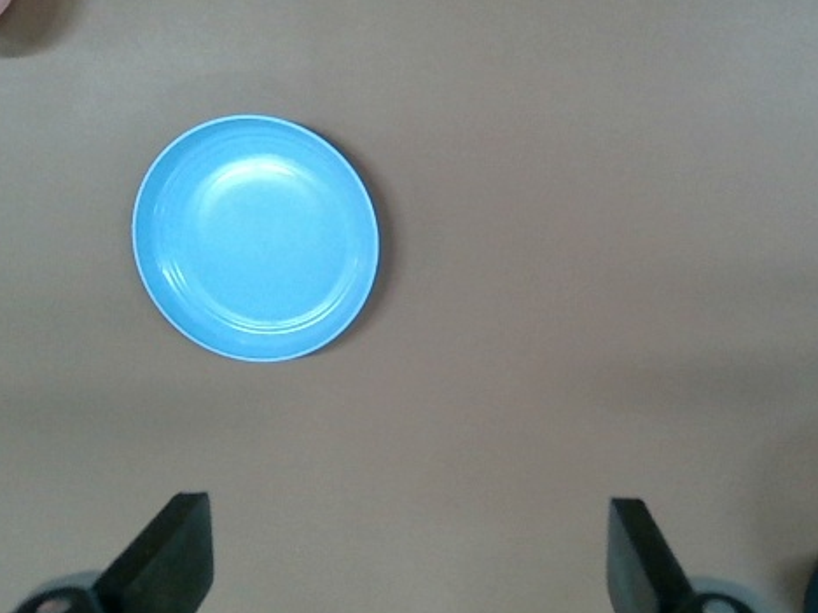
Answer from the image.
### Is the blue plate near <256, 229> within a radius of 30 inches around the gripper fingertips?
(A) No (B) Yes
(B) Yes

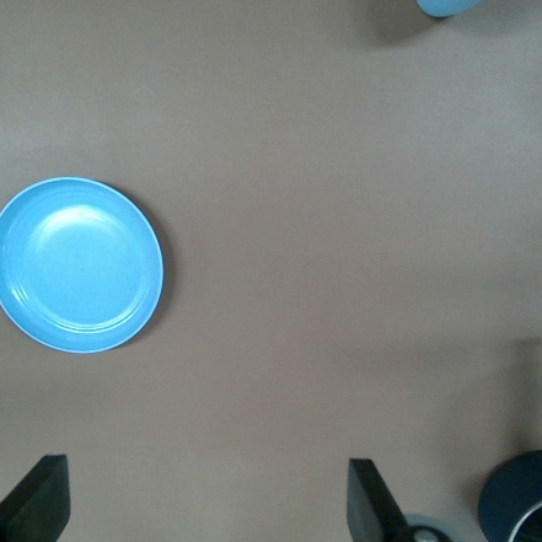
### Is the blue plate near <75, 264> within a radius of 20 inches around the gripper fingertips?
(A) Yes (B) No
(A) Yes

